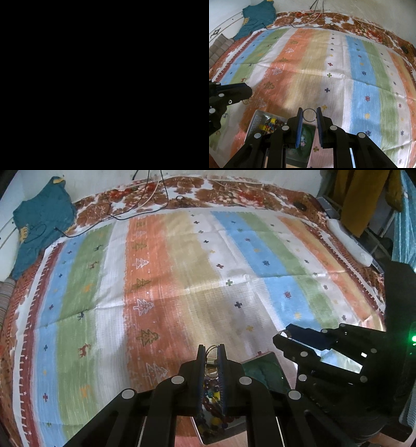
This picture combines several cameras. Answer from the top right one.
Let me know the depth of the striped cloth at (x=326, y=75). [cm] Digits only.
30.7
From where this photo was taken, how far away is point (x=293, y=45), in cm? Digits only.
41.6
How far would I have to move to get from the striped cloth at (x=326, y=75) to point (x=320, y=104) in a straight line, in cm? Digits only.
10.6
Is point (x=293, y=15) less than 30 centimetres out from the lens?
nope
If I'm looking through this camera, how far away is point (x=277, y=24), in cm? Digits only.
63.0
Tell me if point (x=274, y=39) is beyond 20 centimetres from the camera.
yep
